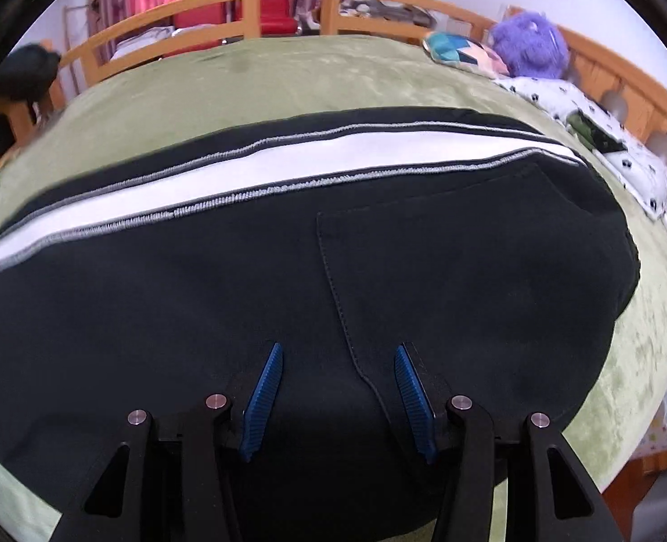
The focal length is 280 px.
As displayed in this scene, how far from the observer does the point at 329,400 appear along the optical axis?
4.11 inches

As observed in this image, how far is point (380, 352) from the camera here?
116 millimetres

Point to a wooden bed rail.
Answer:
(252, 5)

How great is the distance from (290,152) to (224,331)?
0.379 feet

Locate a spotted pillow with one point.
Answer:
[643,169]

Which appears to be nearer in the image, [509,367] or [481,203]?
[509,367]

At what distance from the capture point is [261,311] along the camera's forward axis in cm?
12.4

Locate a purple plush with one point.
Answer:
(531, 45)

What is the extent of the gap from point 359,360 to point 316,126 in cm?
15.3

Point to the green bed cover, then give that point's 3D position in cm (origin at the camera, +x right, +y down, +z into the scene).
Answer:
(261, 80), at (-12.2, -32.0, 37.7)

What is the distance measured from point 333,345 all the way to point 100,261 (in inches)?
6.16

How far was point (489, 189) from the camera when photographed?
0.519 ft

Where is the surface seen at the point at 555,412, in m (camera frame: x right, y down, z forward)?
(0.116, 0.073, 0.096)

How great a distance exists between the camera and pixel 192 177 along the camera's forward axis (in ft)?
0.520

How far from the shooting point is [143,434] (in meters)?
0.051

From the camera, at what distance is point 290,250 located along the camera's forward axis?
0.460 ft

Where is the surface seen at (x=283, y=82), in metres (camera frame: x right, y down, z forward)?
(-0.082, -0.303, 0.368)

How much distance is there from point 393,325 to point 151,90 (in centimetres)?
66.9

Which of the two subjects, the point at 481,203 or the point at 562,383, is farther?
the point at 481,203

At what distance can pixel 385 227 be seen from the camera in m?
0.147

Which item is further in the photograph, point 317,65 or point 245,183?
point 317,65
